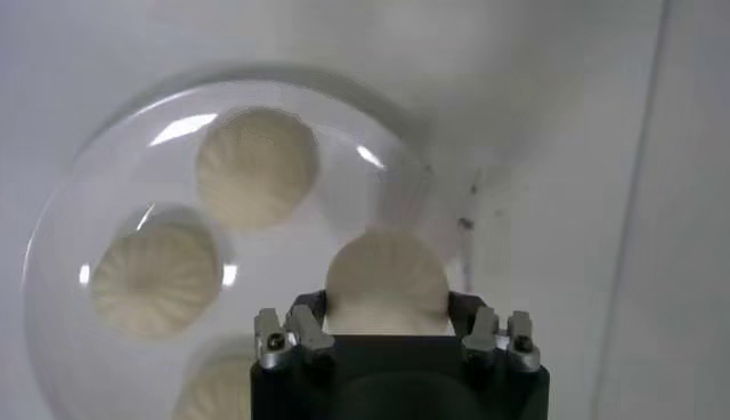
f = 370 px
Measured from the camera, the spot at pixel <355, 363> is 5.7 inches away.
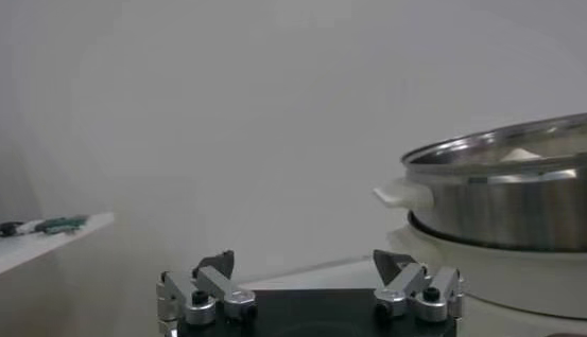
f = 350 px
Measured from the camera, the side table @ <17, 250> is 17.1 inches away.
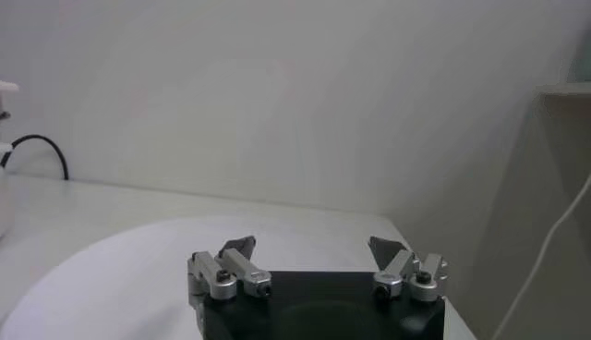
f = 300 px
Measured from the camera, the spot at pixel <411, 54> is 21.1 inches away.
